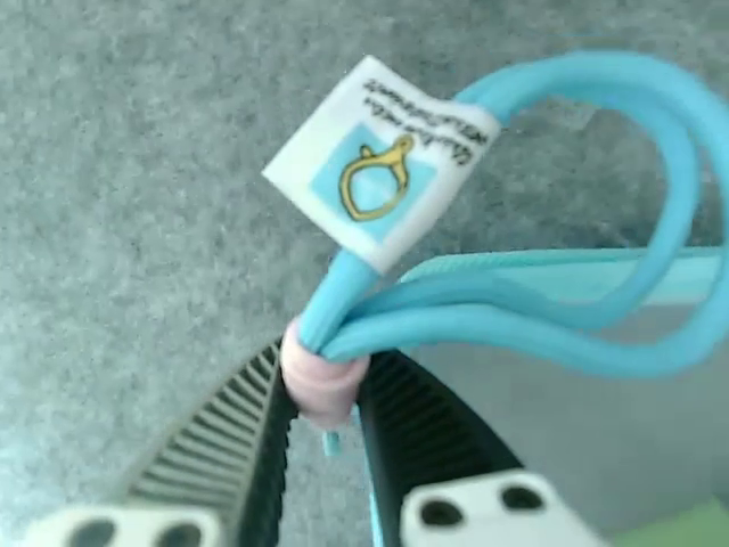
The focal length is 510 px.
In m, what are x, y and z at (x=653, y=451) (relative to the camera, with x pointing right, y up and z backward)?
(0.083, -0.050, -0.148)

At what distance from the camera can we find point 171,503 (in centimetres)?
7.7

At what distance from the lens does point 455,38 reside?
6.08 inches

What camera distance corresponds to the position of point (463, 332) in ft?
0.307

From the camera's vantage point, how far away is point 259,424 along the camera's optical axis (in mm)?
95

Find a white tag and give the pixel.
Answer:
(383, 158)

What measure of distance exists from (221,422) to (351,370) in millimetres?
27

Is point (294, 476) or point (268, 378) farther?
point (294, 476)

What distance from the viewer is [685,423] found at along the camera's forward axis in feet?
0.480

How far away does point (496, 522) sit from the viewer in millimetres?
70

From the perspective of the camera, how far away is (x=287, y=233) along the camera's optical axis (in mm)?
164

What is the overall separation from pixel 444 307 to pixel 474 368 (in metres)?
0.057

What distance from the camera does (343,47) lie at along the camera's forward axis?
159 mm

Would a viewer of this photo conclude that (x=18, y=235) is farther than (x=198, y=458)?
Yes

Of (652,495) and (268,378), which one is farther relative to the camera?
(652,495)

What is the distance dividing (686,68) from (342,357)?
0.426 ft

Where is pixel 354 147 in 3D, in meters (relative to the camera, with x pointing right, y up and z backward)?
(-0.001, 0.021, -0.081)

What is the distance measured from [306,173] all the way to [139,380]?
12.3cm
